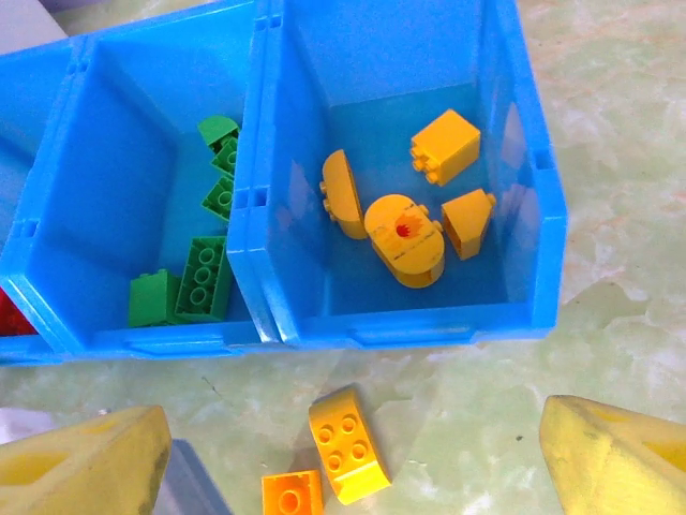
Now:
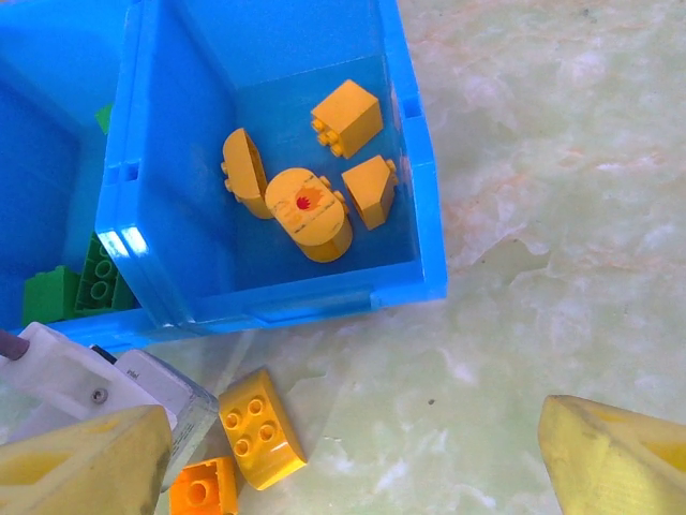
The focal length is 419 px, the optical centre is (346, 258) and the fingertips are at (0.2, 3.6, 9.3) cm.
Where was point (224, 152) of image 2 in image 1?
[324, 172]
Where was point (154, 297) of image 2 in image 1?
[267, 315]
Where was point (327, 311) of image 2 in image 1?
[424, 340]
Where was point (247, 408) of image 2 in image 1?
[339, 425]
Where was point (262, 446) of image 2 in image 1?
[353, 463]
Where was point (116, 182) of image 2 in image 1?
[245, 207]
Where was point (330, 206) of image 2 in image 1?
[430, 236]
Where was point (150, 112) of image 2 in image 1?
[276, 139]
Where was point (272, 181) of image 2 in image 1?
[372, 206]
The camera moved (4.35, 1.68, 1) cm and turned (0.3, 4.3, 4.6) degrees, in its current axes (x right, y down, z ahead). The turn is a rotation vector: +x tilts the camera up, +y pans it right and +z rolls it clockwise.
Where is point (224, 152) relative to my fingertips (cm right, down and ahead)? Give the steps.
In image 1: (324, 172)
Lens distortion: small
Without the rotation = (324, 172) rotated by (-0.3, -4.3, -4.6) degrees = (286, 177)
Parallax in x = 286 - 224 = 62 px
Pixels from centre = 286 - 346 = -60 px
Depth = (focal length · move right - pixels from centre · move ahead) / parallax = (419 · 4.35 - (-60) · 1) / 62 = (1822.65 - (-60)) / 62 = 1882.65 / 62 = 30.4 cm
Right of the camera = (x - centre x) · depth / focal length = (224 - 346) · 30.4 / 419 = -8.9 cm
Down from the camera = (y - centre y) · depth / focal length = (152 - 258) · 30.4 / 419 = -7.7 cm
Offset = (right, down, depth) - fingertips = (-8.9, -7.7, 30.4) - (0.2, 3.6, 9.3) = (-9.1, -11.3, 21.1) cm
Between the fingers? no
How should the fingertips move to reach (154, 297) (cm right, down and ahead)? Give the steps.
In image 1: (267, 315)
Lens distortion: small
Without the rotation = (267, 315) rotated by (-0.3, -4.3, -4.6) degrees = (239, 326)
Parallax in x = 239 - 154 = 85 px
Pixels from centre = 239 - 346 = -107 px
Depth = (focal length · move right - pixels from centre · move ahead) / parallax = (419 · 4.35 - (-107) · 1) / 85 = (1822.65 - (-107)) / 85 = 1929.65 / 85 = 22.7 cm
Right of the camera = (x - centre x) · depth / focal length = (154 - 346) · 22.7 / 419 = -10.4 cm
Down from the camera = (y - centre y) · depth / focal length = (297 - 258) · 22.7 / 419 = 2.1 cm
Offset = (right, down, depth) - fingertips = (-10.4, 2.1, 22.7) - (0.2, 3.6, 9.3) = (-10.6, -1.5, 13.4) cm
Between the fingers? no
